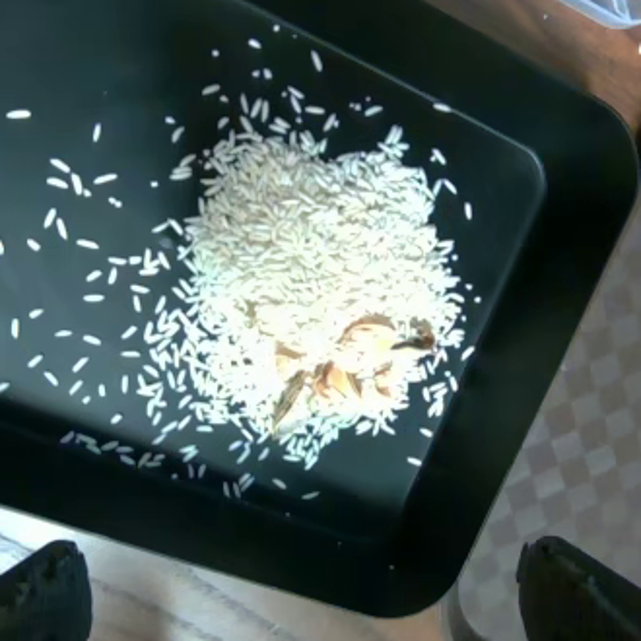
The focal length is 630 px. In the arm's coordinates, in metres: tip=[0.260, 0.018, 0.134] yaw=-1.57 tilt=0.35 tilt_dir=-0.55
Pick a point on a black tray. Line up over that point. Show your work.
Black tray: at (366, 550)
Going straight down, the gripper lands at: (224, 379)
Gap right in the image ≈ 0.055 m
Gap up in the image ≈ -0.070 m
Image right, in the arm's axes = (cos(yaw), sin(yaw)) = (cos(-1.57), sin(-1.57)) = (0.001, -1.000)
Image up, in the arm's axes = (-sin(yaw), cos(yaw)) = (1.000, 0.001)
Move = gap right × image right + gap up × image up = 0.055 × (0.001, -1.000) + (-0.070) × (1.000, 0.001) = (-0.070, -0.055) m
New position = tip + move = (0.260, 0.018) + (-0.070, -0.055) = (0.190, -0.037) m
Length of the move = √((-0.070)² + (-0.055)²) = 0.089 m
Lined up before moving (within 0.02 m)? 0.089 ≥ 0.02, so no
